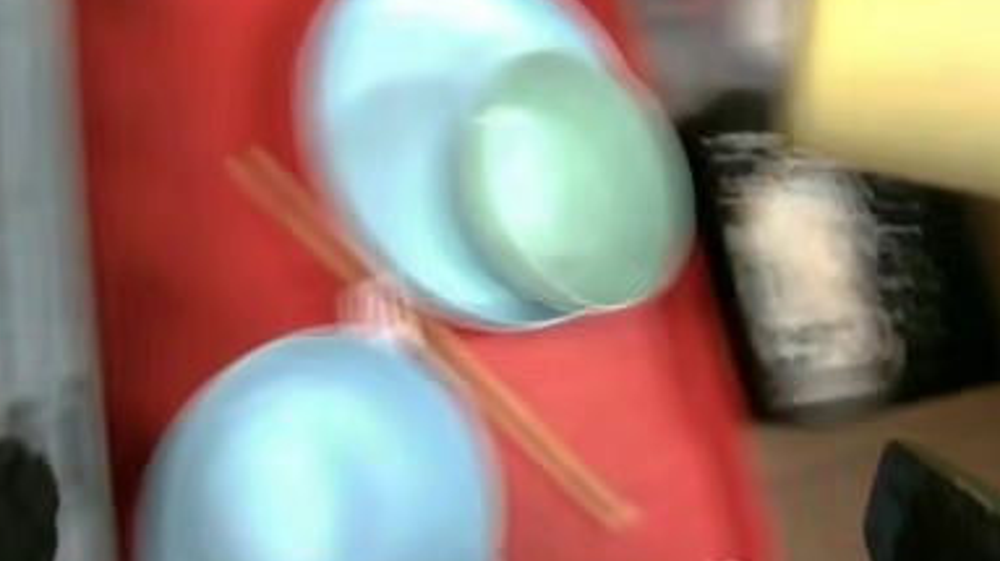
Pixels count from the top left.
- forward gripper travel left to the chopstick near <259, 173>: 23.7 centimetres.
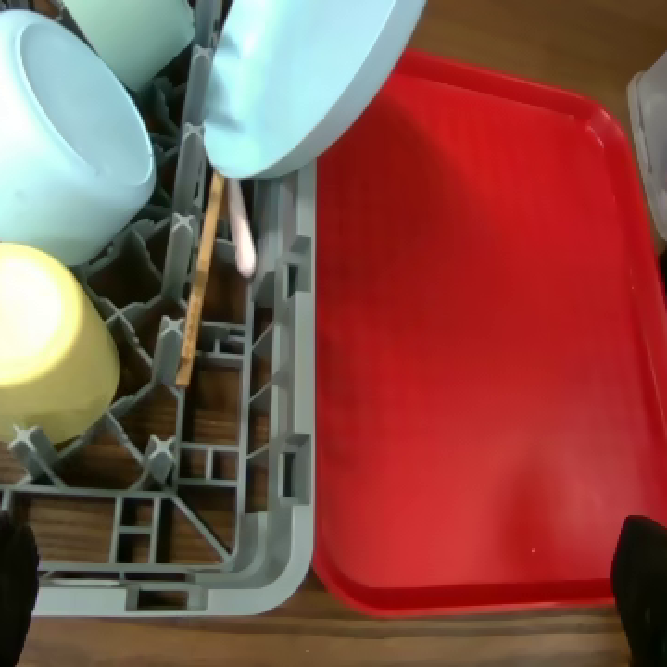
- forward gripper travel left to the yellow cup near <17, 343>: 12.1 centimetres.
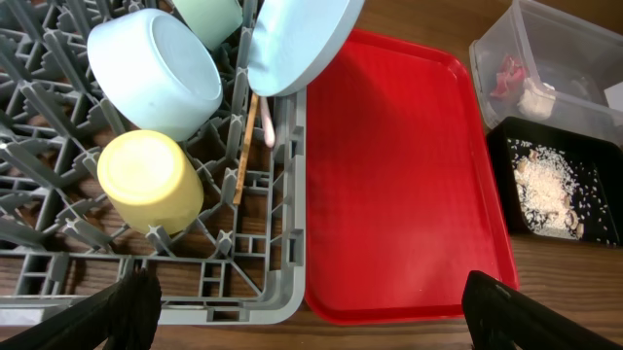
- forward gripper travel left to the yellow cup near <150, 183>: 12.1 centimetres.
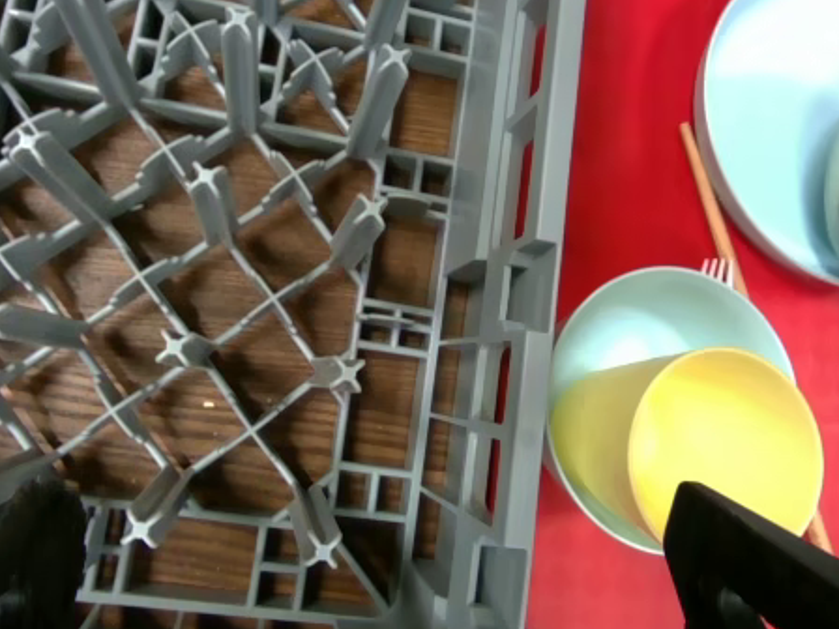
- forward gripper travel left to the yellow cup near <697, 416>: 13.7 centimetres.
